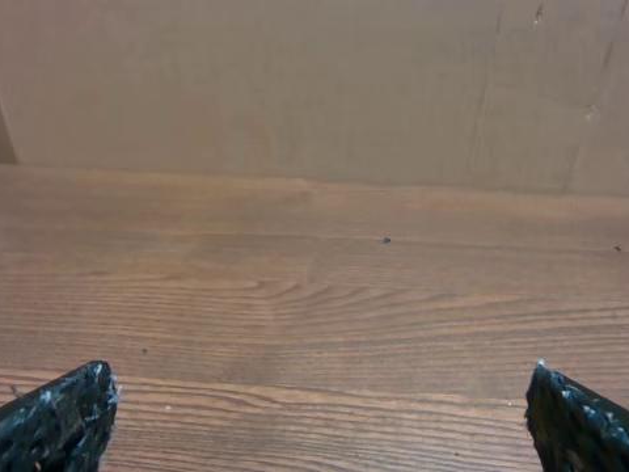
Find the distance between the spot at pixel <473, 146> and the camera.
0.586 m

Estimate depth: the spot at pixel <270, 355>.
0.325 m

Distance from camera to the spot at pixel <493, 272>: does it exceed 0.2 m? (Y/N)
Y

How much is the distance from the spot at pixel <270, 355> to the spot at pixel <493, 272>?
0.243 m

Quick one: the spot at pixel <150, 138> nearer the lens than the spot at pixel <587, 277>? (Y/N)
N

